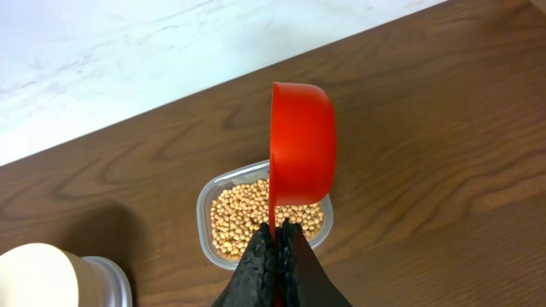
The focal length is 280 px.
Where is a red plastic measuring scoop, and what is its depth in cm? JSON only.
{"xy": [300, 146], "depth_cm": 9.2}
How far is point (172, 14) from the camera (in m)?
0.384
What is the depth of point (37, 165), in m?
0.525
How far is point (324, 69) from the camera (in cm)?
48.9
